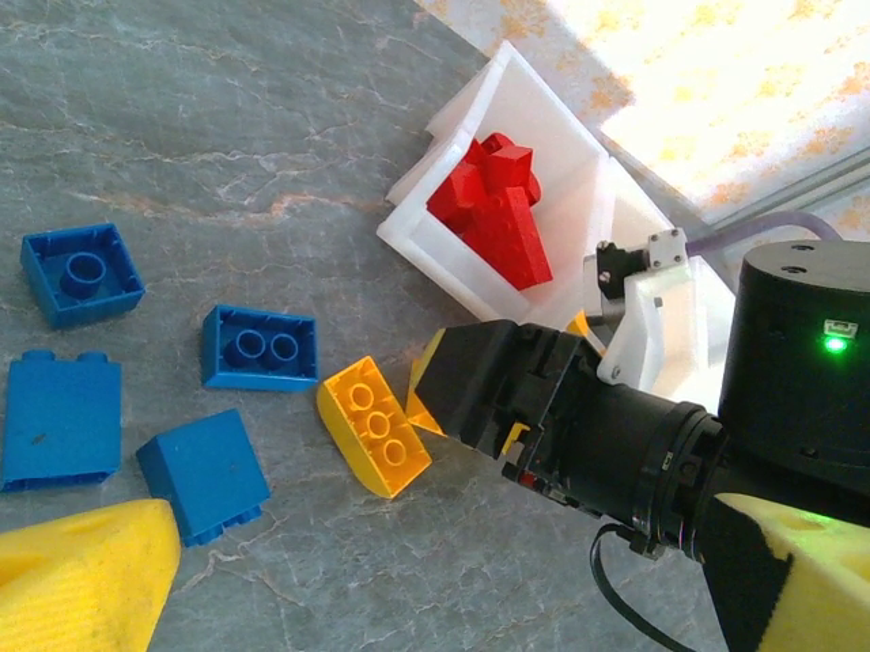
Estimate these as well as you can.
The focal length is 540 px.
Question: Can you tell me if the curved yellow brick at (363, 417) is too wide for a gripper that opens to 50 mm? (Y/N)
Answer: N.

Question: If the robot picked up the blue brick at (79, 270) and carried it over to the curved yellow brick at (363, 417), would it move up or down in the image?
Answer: Down.

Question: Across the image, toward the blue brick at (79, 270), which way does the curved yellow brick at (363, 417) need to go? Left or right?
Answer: Left.

